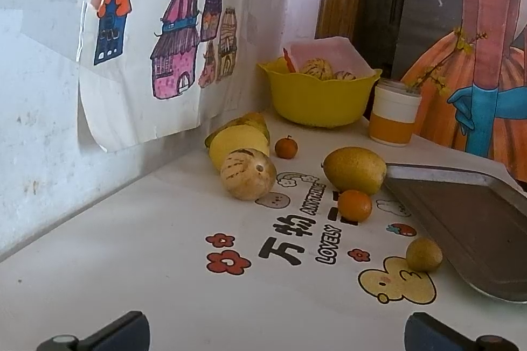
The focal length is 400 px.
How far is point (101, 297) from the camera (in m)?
0.217
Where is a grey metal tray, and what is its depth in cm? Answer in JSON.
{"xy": [505, 247], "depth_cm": 35.5}
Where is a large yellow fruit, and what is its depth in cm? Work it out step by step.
Pixel: (349, 167)
Opposite edges: (323, 166), (385, 173)
Span in the image = sqrt((385 - 323)^2 + (173 - 166)^2) = 62 px
Physical span ≈ 6.6 cm
Depth = focal length * physical span / span in the image = 400 * 6.6 / 62 = 42.6 cm
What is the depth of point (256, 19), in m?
0.603
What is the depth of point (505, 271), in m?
0.314
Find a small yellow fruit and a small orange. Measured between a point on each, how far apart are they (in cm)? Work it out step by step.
Small yellow fruit: at (248, 174), depth ≈ 35.3 cm
Small orange: at (355, 205), depth ≈ 36.1 cm
Difference across the image ≈ 10.2 cm
Depth difference = 36.1 - 35.3 = 0.8 cm
Distance = sqrt(difference across the image^2 + depth difference^2) = sqrt(10.2^2 + 0.8^2) = 10.2 cm
